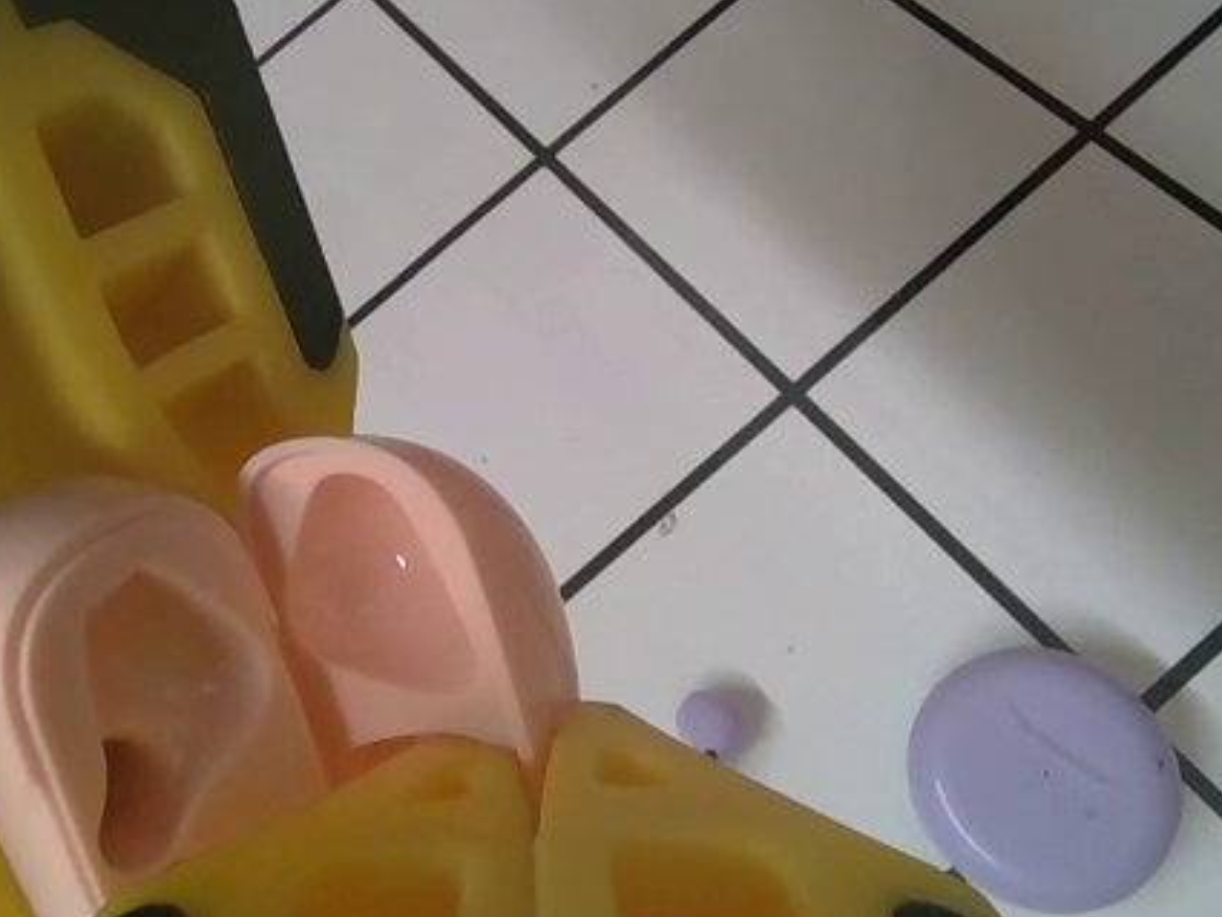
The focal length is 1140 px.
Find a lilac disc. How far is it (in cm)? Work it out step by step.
Position in the image: (1045, 786)
Endpoints: (1045, 651), (1045, 909)
Size in pixels = 909 - 651 = 258 px
True size ~ 4.8 cm
Depth = focal length * true size / size in pixels = 1140 * 4.8 / 258 = 21.2 cm
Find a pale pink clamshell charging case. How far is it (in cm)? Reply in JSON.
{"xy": [156, 679], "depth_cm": 7.9}
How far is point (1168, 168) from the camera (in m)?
0.272
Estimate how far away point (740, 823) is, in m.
0.072
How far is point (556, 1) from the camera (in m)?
0.343
